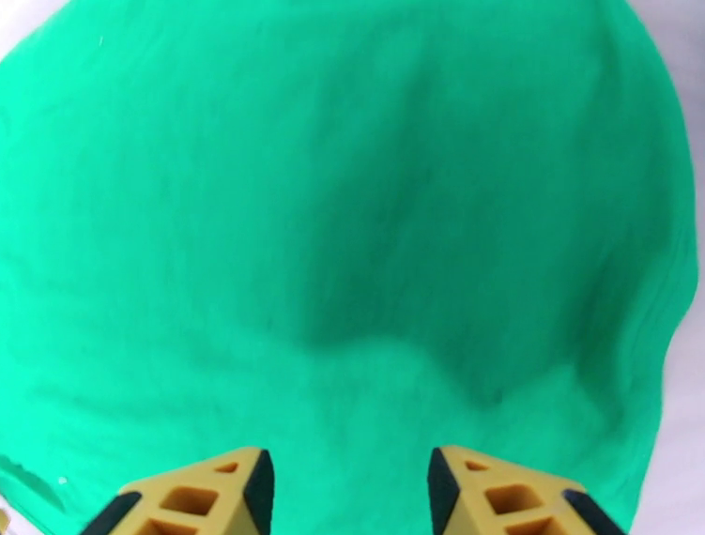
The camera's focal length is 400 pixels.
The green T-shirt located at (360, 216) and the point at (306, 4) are 8 cm apart.
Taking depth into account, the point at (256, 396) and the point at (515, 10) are 17 cm apart.
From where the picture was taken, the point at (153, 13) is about 13 cm away.
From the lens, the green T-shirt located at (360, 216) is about 12 cm away.
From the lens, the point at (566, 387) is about 12 cm away.
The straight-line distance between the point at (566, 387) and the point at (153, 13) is 23 cm.
